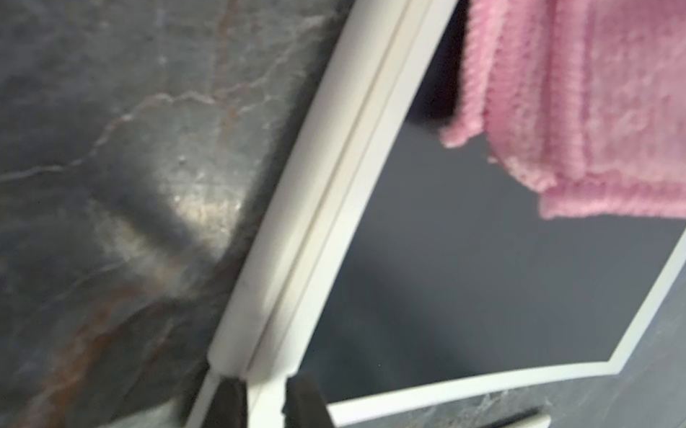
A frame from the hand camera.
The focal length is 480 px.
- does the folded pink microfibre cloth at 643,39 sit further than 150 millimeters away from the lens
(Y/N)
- N.
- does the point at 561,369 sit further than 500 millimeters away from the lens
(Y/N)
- N.
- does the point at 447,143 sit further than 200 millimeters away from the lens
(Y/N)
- N.
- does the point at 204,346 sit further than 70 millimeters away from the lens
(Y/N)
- Y.
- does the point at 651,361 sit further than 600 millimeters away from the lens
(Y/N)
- N.
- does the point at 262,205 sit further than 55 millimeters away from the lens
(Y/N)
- Y.
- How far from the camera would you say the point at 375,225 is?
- Around 102 millimeters.
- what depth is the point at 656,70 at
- Around 91 millimeters.
